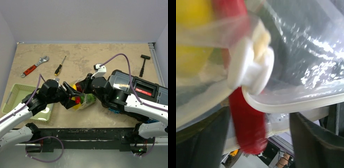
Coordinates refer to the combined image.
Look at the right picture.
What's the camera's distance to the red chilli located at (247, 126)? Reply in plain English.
Roughly 12.0 centimetres.
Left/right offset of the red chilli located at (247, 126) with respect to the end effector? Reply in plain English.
0.8 centimetres left, more or less.
